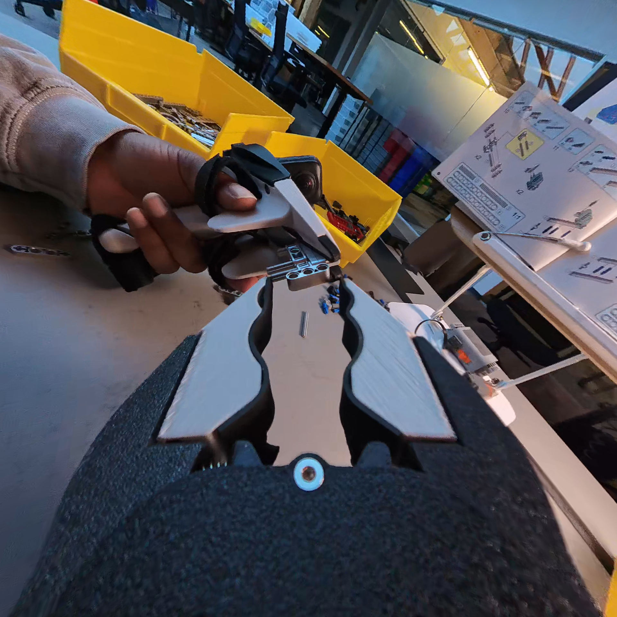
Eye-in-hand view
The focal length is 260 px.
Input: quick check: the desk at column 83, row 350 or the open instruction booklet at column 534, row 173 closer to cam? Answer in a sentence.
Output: Of the desk at column 83, row 350 and the open instruction booklet at column 534, row 173, the shallower in depth is the desk.
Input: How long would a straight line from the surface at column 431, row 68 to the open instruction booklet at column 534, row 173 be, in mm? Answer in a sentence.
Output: The actual distance between the surface at column 431, row 68 and the open instruction booklet at column 534, row 173 is close to 5366 mm.
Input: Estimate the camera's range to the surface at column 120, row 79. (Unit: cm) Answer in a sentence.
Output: From where the picture was taken, the surface at column 120, row 79 is about 38.3 cm away.
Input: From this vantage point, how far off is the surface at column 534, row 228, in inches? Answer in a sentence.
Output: The estimated depth of the surface at column 534, row 228 from the camera is 11.6 in.
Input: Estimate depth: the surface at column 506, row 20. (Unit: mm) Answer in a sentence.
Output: The surface at column 506, row 20 appears at a camera distance of 3186 mm.
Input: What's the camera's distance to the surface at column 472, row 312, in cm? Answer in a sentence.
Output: Relative to the camera, the surface at column 472, row 312 sits at a depth of 300.6 cm.
